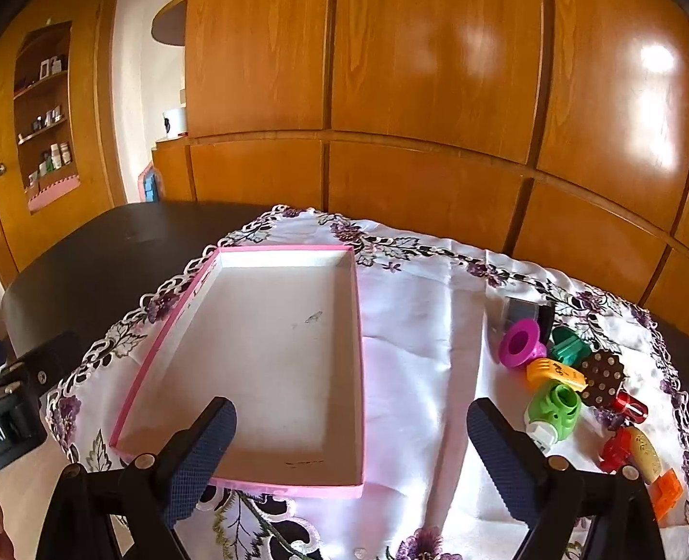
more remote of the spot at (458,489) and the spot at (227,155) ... The spot at (227,155)
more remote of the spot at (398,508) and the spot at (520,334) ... The spot at (520,334)
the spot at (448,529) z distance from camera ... 5.2 in
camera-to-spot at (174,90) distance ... 40.5 in
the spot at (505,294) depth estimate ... 14.4 in
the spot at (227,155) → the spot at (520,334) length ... 26.0 in
